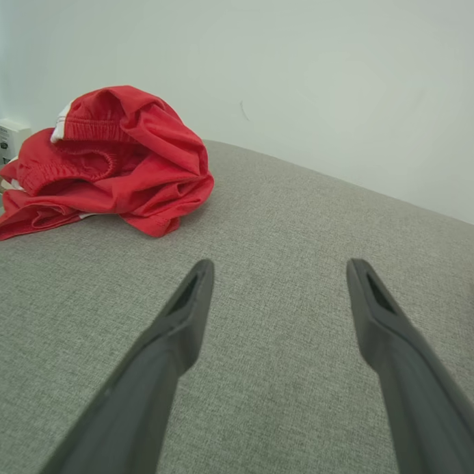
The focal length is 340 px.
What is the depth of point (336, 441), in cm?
17.7
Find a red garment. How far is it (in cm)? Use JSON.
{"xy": [116, 163], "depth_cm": 27.9}
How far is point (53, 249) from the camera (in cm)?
24.5
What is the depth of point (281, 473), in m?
0.164
